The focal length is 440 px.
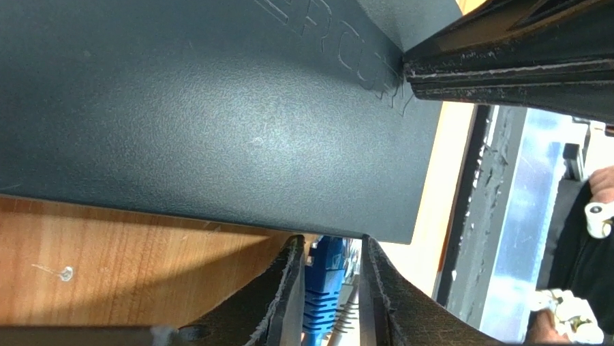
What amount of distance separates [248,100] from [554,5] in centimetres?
8.1

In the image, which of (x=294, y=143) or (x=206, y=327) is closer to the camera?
(x=206, y=327)

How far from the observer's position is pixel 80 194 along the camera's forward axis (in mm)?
70

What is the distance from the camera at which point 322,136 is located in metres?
0.119

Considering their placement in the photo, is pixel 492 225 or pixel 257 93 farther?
pixel 492 225

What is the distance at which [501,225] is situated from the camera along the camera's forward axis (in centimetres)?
41.1

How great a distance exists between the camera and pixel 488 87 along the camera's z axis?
0.122m

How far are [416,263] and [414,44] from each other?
150mm

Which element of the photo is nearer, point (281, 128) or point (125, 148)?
point (125, 148)

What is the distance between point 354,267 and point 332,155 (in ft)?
0.201

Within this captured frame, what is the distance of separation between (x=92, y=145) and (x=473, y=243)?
13.32 inches

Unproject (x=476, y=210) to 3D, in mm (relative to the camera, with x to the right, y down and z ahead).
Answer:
(136, 30, 346)

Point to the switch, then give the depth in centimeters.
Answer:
[179,89], 8.3 centimeters

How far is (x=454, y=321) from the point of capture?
8.0cm

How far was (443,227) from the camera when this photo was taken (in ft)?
0.949

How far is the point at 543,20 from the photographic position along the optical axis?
0.102m

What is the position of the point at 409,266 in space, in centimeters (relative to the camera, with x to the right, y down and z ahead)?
(5.9, 5.4, 24.9)

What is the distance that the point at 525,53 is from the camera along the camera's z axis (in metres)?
0.108
